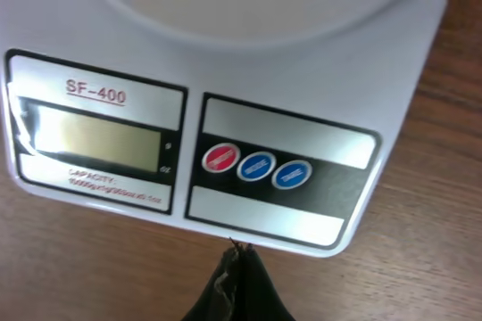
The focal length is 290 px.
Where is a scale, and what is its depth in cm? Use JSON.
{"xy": [319, 80], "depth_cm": 10.2}
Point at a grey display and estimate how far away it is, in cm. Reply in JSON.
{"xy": [95, 138], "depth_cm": 11.5}
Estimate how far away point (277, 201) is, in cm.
12.0
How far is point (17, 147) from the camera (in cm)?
11.9
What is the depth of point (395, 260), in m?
0.14
